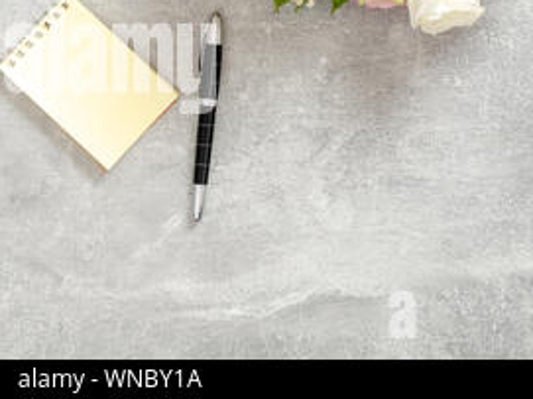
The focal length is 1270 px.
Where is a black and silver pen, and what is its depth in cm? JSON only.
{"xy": [207, 111], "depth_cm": 84.6}
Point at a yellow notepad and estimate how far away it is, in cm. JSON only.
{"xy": [89, 81], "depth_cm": 85.4}
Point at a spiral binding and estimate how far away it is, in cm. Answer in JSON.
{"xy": [38, 32], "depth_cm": 85.4}
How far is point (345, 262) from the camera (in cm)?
85.6
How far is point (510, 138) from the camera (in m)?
0.851
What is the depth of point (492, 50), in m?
0.849
